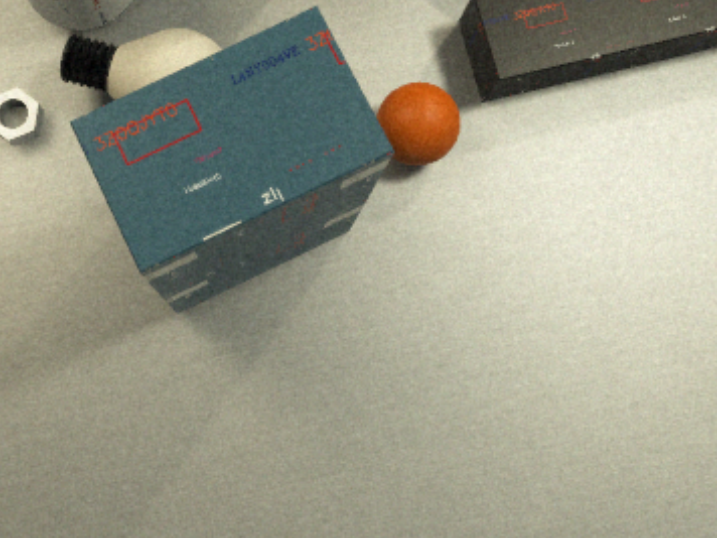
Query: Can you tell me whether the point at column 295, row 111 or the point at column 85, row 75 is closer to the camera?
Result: Comparing the point at column 295, row 111 and the point at column 85, row 75, the smaller distance from the camera belongs to the point at column 295, row 111.
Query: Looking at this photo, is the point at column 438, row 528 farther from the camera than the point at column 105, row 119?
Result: yep
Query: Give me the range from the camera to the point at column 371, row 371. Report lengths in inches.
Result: In this image, the depth of the point at column 371, row 371 is roughly 19.8 inches.
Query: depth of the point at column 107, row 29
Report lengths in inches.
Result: The photo places the point at column 107, row 29 at a depth of 20.2 inches.
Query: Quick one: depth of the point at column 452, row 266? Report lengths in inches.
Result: The distance between the camera and the point at column 452, row 266 comes out to 20.3 inches.
